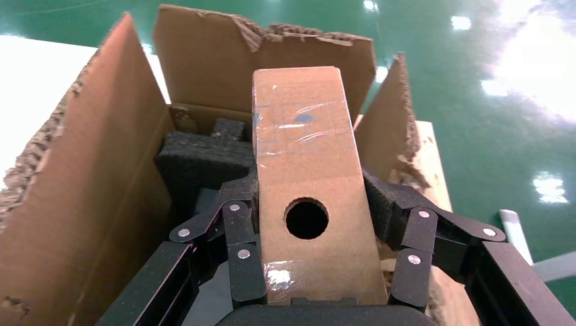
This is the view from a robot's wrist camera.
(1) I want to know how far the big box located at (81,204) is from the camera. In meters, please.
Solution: 0.28 m
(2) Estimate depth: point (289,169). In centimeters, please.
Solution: 14 cm
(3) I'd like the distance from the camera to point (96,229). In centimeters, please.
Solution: 31 cm
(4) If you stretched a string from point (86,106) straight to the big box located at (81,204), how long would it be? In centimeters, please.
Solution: 9 cm
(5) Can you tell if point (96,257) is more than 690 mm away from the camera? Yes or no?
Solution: No
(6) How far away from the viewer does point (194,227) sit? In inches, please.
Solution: 4 in
